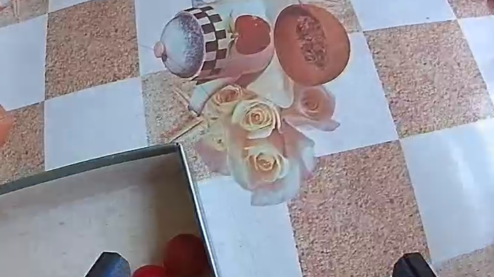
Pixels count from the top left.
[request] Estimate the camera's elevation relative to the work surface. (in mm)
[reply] It's 200mm up.
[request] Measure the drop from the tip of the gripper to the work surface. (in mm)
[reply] The tips are 65mm up.
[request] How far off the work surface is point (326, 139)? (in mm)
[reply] It's 0mm up.
